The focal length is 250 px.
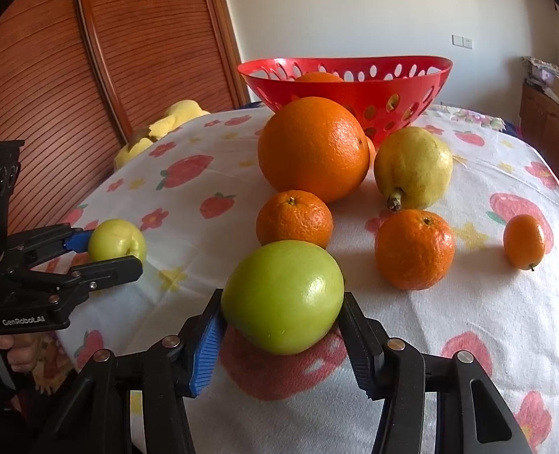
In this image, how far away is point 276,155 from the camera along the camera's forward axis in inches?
6.35

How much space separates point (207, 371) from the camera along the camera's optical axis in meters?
0.076

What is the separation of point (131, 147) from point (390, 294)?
0.706 m

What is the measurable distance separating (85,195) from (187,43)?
0.790 metres

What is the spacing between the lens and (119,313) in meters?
0.147

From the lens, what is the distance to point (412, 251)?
105 millimetres

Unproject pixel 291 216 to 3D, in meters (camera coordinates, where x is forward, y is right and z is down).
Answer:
(0.133, 0.007, -0.006)

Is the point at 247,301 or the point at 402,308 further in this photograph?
the point at 402,308

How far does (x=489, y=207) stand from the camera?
155mm

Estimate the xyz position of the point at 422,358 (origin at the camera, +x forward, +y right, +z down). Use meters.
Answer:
(0.063, 0.047, 0.043)

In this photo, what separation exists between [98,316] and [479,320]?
261 millimetres

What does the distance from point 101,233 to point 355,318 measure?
6.67 inches

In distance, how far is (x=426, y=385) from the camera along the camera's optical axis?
2.32 inches

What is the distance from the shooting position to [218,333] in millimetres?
96

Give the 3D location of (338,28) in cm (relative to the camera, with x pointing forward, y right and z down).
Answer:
(143.6, 45.7, -156.9)

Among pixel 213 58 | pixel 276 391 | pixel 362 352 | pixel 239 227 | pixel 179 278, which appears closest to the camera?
pixel 362 352

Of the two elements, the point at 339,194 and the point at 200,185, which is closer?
the point at 339,194

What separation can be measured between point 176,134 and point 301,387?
1.549 feet

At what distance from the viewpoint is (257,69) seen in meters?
0.274

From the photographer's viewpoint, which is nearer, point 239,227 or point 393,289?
point 393,289

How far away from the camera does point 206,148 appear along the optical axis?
0.332 m

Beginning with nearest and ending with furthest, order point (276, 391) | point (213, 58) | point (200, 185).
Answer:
point (276, 391) < point (200, 185) < point (213, 58)

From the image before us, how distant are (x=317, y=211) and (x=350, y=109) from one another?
102 mm
